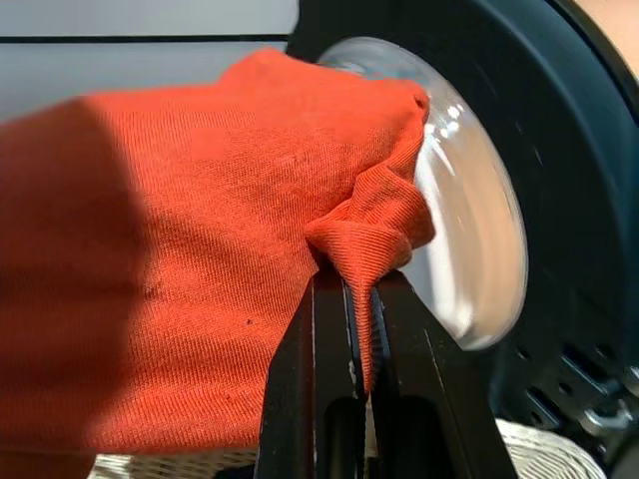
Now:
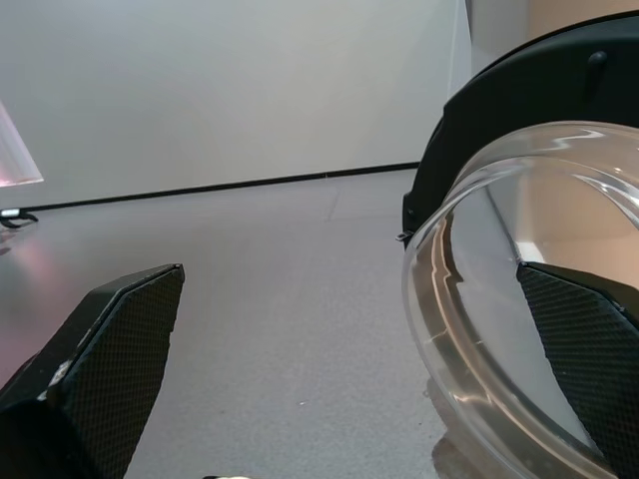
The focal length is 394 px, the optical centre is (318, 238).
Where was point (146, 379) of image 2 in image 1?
on the gripper
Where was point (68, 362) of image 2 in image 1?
on the gripper
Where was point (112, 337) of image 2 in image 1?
on the gripper
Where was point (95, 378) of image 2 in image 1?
on the gripper
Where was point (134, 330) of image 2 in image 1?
on the gripper
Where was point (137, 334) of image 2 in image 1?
on the gripper
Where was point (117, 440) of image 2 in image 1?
on the gripper
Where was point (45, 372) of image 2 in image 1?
on the gripper
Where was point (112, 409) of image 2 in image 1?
on the gripper
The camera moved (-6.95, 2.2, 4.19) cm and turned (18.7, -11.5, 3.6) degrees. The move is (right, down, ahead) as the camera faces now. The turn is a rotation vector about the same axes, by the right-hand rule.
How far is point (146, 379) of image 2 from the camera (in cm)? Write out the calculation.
Match in image 1: it moves with the camera, so can't triangulate
Estimated depth ~ 8.3 cm
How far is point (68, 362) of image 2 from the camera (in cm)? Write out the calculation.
Match in image 1: it moves with the camera, so can't triangulate
Estimated depth ~ 6.2 cm
